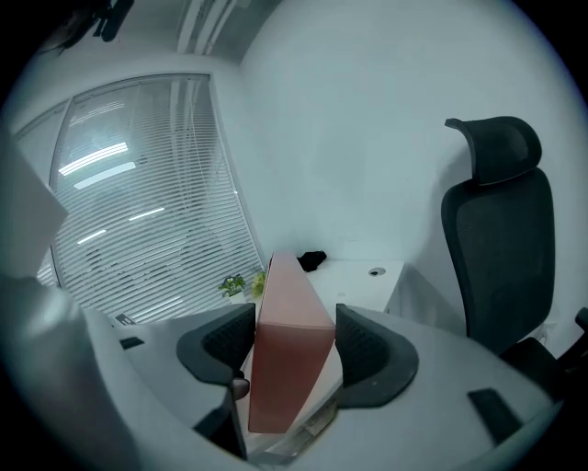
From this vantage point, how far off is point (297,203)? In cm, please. 81.7 centimetres
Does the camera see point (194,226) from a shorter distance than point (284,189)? yep
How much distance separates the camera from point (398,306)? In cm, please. 52.6 centimetres
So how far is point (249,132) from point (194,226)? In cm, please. 68.4 centimetres
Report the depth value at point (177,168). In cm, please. 54.8 centimetres
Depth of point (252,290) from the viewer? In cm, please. 64.3 centimetres
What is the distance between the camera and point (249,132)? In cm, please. 76.8 centimetres
